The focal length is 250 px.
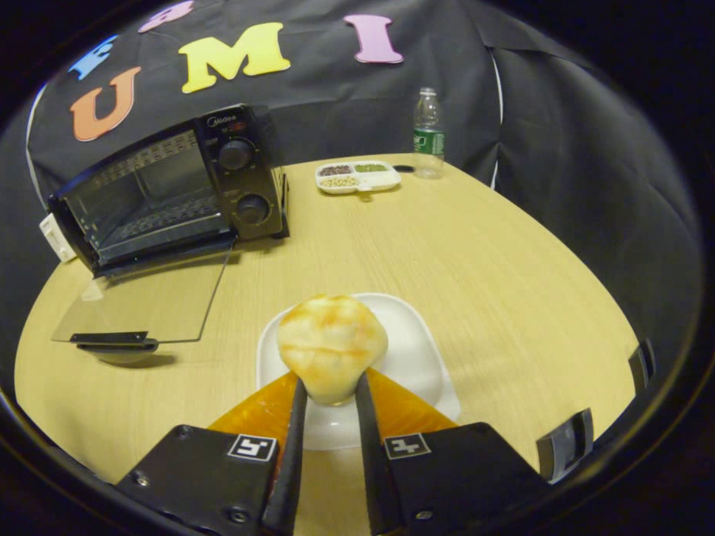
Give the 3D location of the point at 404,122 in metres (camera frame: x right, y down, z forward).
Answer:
(0.172, -0.546, 0.683)

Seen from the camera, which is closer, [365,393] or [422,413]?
[422,413]

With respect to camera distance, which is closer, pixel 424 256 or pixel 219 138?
pixel 219 138

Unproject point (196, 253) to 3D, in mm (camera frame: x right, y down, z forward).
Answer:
(-199, -22, 263)

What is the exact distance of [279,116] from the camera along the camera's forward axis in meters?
0.603

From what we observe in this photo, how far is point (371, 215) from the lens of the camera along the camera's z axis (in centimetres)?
34.8

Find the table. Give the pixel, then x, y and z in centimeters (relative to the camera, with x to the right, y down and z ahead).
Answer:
[512,302], at (15.9, 3.7, 21.5)

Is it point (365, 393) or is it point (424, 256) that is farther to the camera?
point (424, 256)

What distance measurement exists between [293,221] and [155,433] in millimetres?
349

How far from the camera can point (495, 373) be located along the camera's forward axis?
0.161 meters

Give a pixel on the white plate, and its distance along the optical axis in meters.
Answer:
(420, 355), 0.181 meters

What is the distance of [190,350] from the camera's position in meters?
0.184

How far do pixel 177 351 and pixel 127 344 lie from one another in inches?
2.21

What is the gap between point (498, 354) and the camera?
0.174m

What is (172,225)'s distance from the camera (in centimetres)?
26.4

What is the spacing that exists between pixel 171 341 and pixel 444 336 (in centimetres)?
26.0

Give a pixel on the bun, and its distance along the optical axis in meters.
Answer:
[332, 343], 0.129 meters

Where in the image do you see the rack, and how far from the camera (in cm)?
(165, 216), 28.6 cm

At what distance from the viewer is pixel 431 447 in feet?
0.194

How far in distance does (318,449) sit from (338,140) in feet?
2.700

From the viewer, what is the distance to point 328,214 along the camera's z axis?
358 mm
